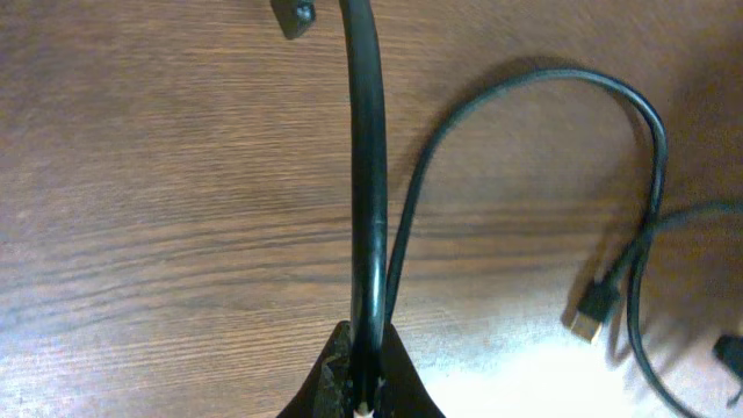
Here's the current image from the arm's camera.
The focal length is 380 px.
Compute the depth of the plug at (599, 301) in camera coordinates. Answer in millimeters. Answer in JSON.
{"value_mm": 211}

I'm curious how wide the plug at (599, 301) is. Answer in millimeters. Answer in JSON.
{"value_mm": 19}

